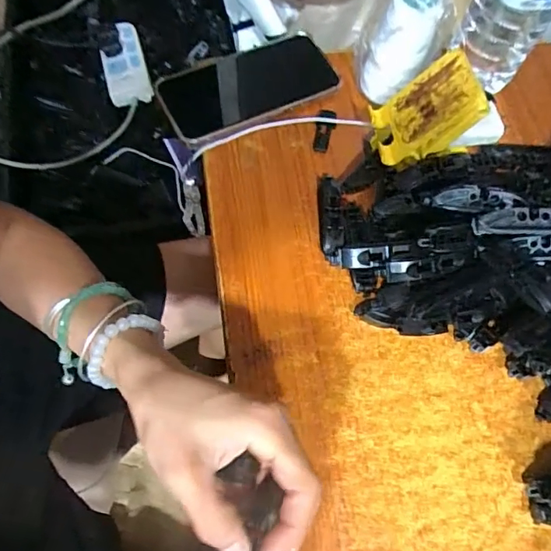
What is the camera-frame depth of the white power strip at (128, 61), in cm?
89.9
